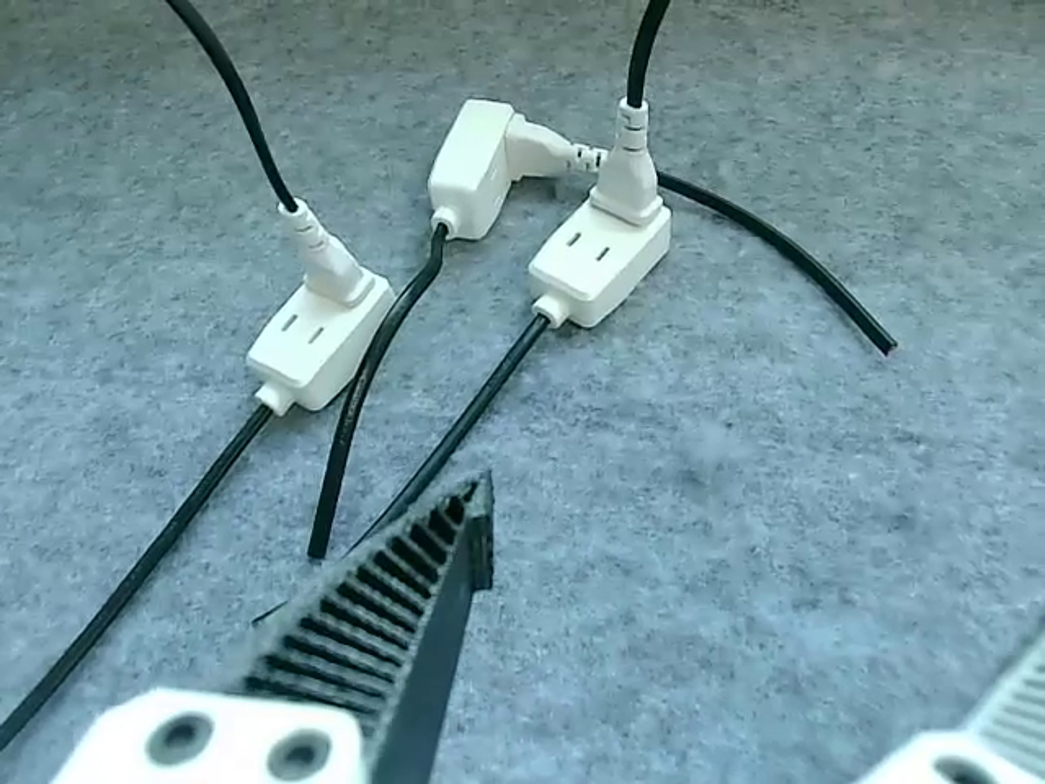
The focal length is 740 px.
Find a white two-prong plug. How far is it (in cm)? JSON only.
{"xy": [311, 350], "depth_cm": 23.3}
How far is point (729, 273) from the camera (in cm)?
25.5
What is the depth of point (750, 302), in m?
0.247
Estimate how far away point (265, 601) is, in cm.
21.0
